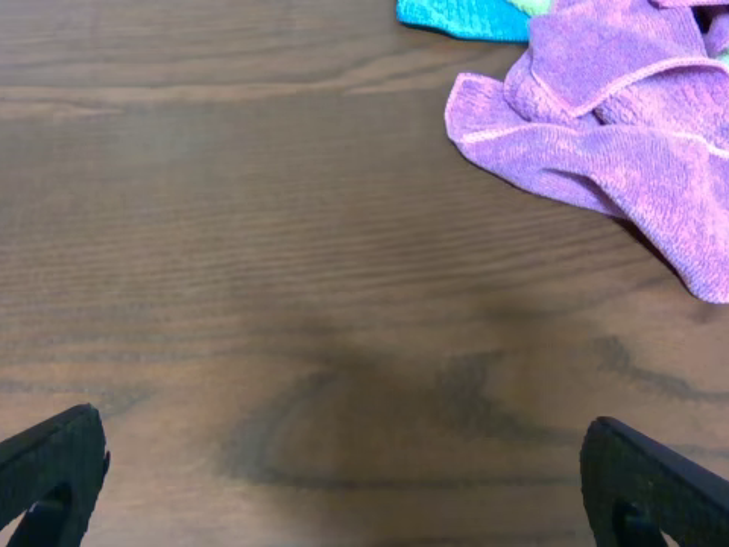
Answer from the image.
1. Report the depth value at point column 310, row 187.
27.2 centimeters
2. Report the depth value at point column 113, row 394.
20.8 centimeters
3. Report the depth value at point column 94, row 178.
26.8 centimeters
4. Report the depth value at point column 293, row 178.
27.5 centimeters
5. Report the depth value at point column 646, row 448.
8.1 centimeters
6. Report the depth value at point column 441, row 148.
29.2 centimeters
